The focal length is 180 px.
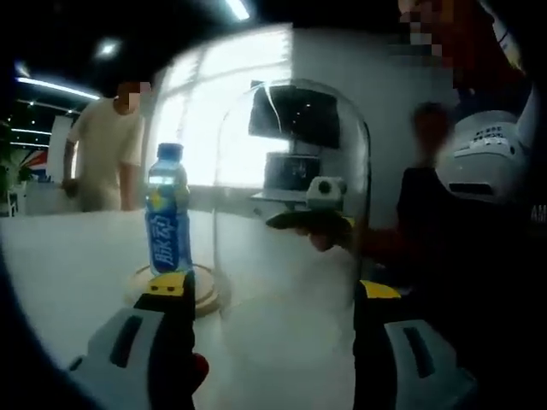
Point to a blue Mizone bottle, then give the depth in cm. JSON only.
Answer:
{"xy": [168, 220], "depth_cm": 20.8}

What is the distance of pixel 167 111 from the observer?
70.89 inches

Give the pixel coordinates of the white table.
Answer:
(67, 256)

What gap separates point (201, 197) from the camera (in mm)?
1571

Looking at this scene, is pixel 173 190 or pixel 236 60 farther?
pixel 236 60

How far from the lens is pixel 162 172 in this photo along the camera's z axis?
0.667 feet

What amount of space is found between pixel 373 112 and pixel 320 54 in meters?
0.780

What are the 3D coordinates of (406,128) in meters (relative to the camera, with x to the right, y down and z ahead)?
(0.967, -0.537, 1.044)

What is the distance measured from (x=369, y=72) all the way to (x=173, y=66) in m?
2.629

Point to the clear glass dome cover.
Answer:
(291, 172)

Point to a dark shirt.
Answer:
[461,256]

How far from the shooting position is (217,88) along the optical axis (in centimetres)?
157.7

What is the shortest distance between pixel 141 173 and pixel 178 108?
3.290ft

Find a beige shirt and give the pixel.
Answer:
[107,155]

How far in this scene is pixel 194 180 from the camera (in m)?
1.642

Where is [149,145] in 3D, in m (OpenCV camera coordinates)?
(-1.721, -0.718, 1.891)

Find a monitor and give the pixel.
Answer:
(294,115)

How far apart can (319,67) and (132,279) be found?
5.877 ft

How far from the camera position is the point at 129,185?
2.680ft

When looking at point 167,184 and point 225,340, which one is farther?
point 167,184

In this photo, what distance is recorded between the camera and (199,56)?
5.515 feet

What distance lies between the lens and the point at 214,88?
5.207ft

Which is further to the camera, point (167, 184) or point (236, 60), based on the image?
point (236, 60)
